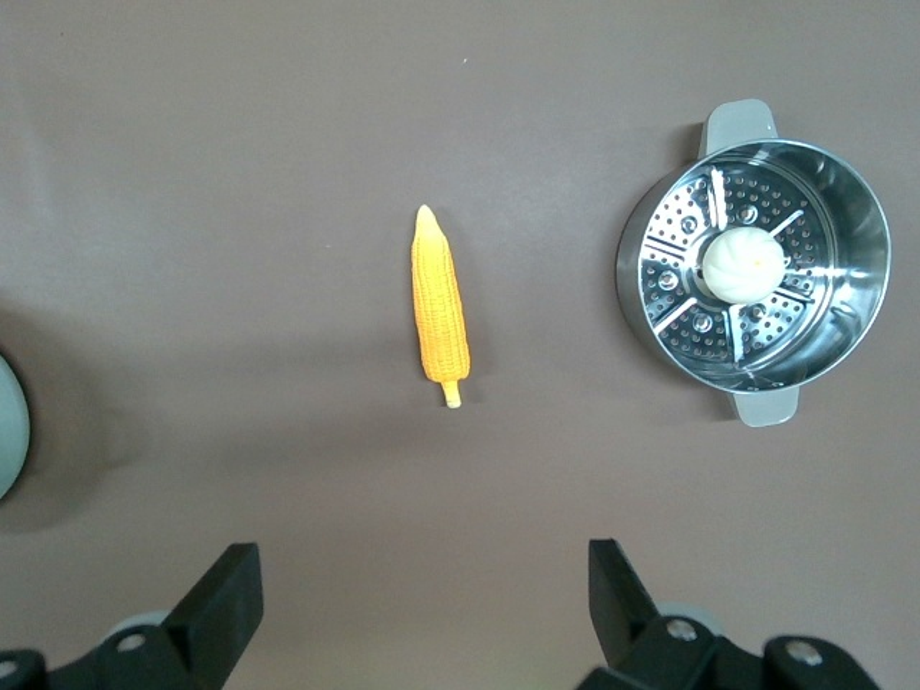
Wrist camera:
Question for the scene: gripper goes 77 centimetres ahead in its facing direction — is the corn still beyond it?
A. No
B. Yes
A
